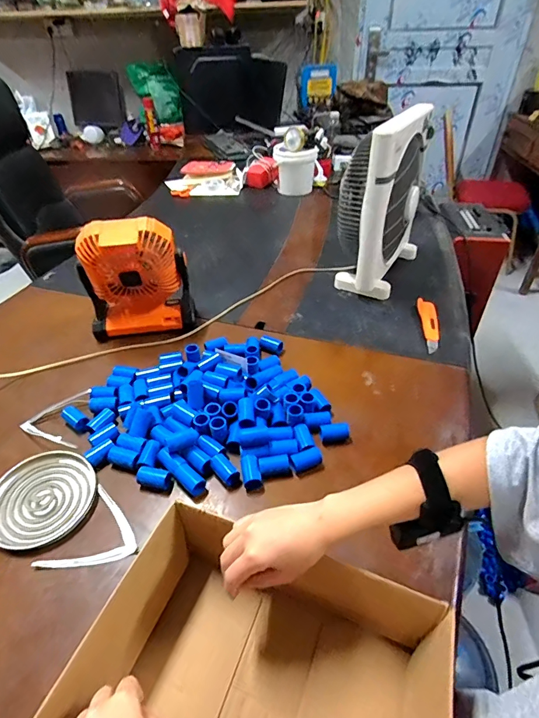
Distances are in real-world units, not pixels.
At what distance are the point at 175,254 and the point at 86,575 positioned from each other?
1.878 feet

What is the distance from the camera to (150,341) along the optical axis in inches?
34.93

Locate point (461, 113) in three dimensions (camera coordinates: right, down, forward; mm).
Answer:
(1042, -1337, 2214)

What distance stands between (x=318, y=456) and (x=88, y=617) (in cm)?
35.7

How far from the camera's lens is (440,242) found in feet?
4.022

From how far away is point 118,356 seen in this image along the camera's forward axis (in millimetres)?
830

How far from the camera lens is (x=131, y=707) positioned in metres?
0.302

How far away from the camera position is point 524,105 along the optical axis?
2.077 m

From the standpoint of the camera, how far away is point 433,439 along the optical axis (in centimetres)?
69.3

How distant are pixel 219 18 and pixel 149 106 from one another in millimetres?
647

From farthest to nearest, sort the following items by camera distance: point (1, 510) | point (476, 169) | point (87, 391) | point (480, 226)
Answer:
point (476, 169) → point (480, 226) → point (87, 391) → point (1, 510)

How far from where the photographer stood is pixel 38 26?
2.104 metres

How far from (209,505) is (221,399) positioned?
0.172 meters

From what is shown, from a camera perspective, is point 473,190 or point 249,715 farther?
point 473,190

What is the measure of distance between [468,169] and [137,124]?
200.2 centimetres

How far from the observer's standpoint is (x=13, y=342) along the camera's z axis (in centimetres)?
88.2

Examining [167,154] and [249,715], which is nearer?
[249,715]

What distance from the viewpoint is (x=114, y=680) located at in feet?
1.206

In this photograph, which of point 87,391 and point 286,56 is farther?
point 286,56

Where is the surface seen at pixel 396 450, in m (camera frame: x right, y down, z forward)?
(0.219, 0.158, 0.699)

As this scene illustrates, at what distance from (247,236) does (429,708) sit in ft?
3.764

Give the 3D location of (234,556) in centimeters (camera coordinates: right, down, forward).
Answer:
(-3.3, 18.7, 38.6)

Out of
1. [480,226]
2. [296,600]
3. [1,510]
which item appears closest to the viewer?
[296,600]
